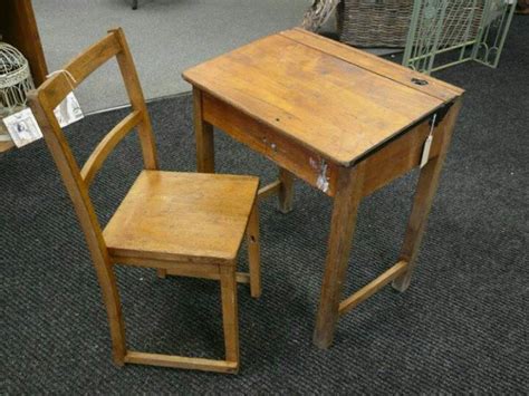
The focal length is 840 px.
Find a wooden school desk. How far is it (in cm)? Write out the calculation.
Position in the image: (328, 136)
Edge pixels: (241, 47), (422, 234)
Apparent size = sqrt((422 - 241)^2 + (234 - 47)^2) = 260 px
Actual size ≈ 61.9 cm
Distance from the camera = focal length * actual size / apparent size = 840 * 61.9 / 260 = 200.0 cm
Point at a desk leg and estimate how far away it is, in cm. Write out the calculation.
Position in the image: (425, 200)
Edge pixels: (398, 289), (459, 99)
Apparent size = sqrt((459 - 398)^2 + (289 - 99)^2) = 200 px
Actual size ≈ 51.7 cm
Distance from the camera = focal length * actual size / apparent size = 840 * 51.7 / 200 = 217.1 cm
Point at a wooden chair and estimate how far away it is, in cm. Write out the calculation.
Position in the image: (153, 210)
Edge pixels: (69, 63), (237, 370)
Apparent size = sqrt((237 - 69)^2 + (370 - 63)^2) = 350 px
Actual size ≈ 82.9 cm
Distance from the camera = focal length * actual size / apparent size = 840 * 82.9 / 350 = 199.0 cm
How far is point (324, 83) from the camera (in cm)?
204.7
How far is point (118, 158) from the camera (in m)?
2.940
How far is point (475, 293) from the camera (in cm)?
238.9
